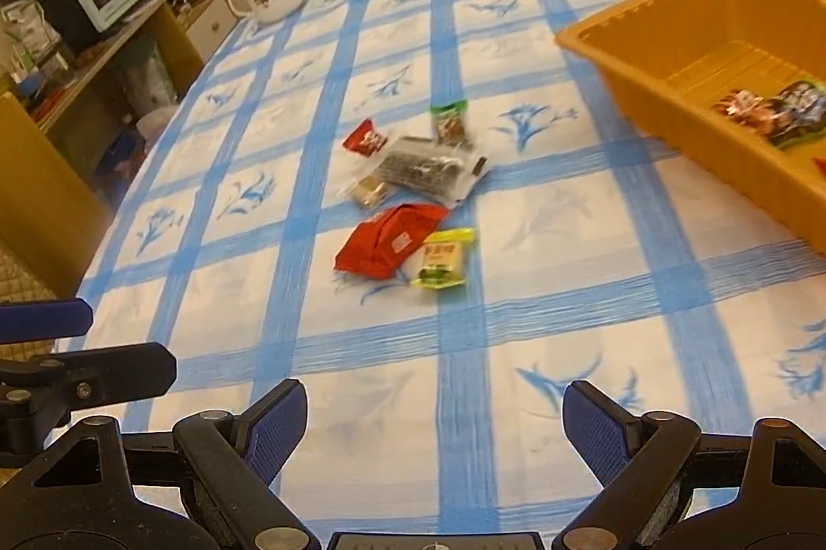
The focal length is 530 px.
**Question:** Tell which is farther away: the red pack at (384, 241) or the basket.
**Answer:** the basket

**Question:** I'd like to know the width of the red pack at (384, 241). (in m)
**Answer:** about 0.032 meters

**Question:** What is the longest dimension of the red pack at (384, 241)? (in m)
**Answer:** about 0.060 meters

